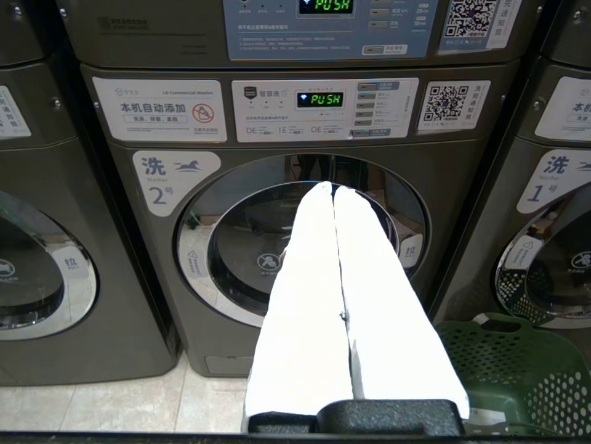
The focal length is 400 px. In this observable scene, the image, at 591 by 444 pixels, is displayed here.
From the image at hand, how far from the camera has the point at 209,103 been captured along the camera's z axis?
61.5 centimetres

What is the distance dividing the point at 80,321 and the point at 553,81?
110.6cm

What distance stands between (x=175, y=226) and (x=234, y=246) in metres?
0.129

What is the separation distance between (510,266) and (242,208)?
0.608m

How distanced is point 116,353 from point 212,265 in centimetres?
49.3

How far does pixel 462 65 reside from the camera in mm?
604

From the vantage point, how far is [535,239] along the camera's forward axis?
2.770 feet

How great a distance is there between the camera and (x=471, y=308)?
1.039m

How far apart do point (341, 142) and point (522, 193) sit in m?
0.372

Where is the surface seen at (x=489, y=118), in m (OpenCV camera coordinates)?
(0.324, -0.173, 0.679)

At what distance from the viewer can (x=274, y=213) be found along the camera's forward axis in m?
0.800

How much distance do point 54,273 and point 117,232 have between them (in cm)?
18.3

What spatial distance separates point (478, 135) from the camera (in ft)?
2.299

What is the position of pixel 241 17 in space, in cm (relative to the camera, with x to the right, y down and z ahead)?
(-6.9, -26.4, 52.9)

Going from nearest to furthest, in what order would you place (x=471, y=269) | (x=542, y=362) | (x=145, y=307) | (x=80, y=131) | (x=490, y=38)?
(x=490, y=38), (x=80, y=131), (x=471, y=269), (x=145, y=307), (x=542, y=362)

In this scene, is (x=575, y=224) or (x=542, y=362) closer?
(x=575, y=224)

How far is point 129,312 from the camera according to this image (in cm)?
102.3

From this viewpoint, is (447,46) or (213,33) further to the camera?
(447,46)

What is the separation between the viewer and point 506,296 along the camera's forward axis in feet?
3.205

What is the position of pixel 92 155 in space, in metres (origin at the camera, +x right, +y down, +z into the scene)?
(-0.364, -0.120, 0.731)

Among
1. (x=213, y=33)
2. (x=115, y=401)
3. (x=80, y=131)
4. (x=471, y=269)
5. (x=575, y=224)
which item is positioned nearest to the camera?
(x=213, y=33)

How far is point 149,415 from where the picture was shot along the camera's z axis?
47.02 inches

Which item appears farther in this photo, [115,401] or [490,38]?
[115,401]
